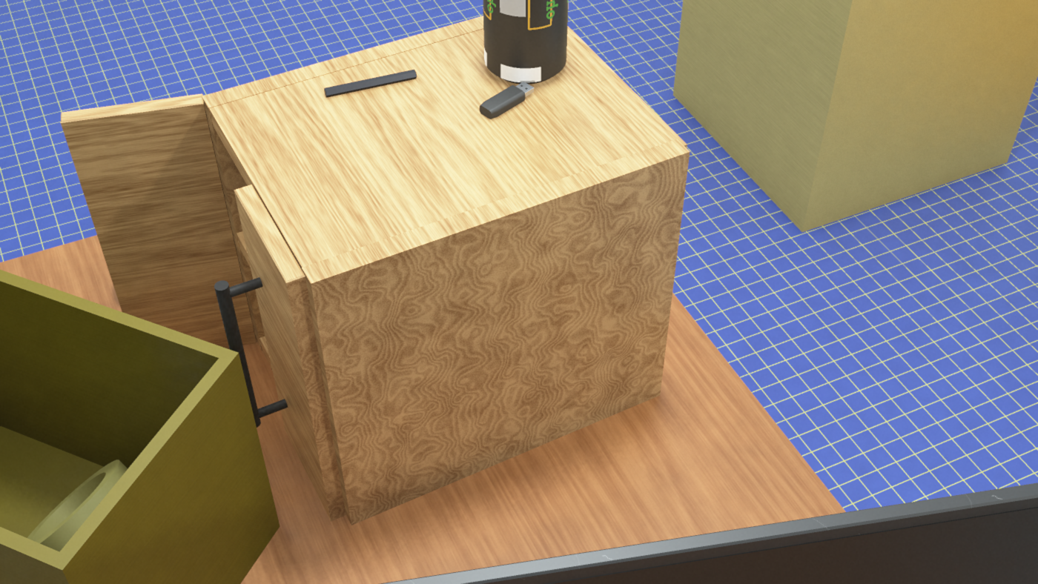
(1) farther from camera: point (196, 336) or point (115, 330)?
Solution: Point (196, 336)
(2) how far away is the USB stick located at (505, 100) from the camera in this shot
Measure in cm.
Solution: Around 98.6 centimetres
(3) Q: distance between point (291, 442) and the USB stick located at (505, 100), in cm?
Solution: Around 37.0 centimetres
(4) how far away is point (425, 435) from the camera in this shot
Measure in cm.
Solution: Around 102.4 centimetres
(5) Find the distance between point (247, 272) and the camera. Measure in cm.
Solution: Around 112.6 centimetres
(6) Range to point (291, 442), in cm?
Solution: Around 111.3 centimetres
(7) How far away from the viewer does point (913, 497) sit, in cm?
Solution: Around 213.1 centimetres
